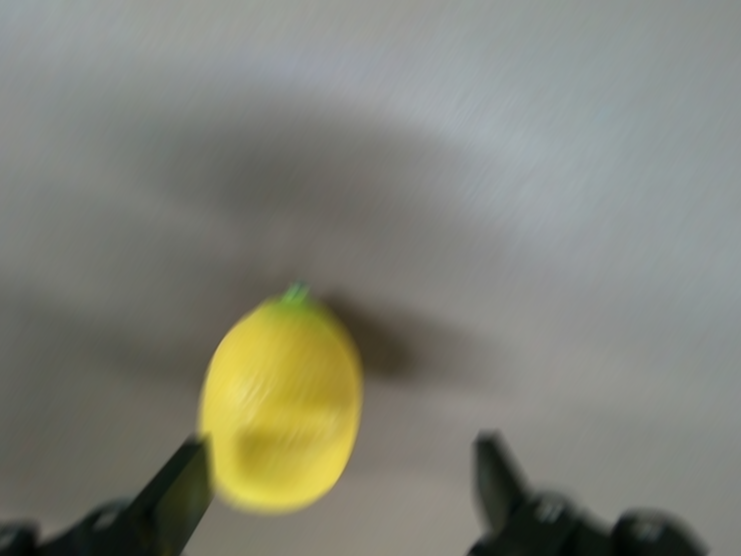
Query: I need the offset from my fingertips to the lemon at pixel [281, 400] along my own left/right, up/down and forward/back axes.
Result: left by 0.8 in, up by 0.8 in, back by 0.5 in
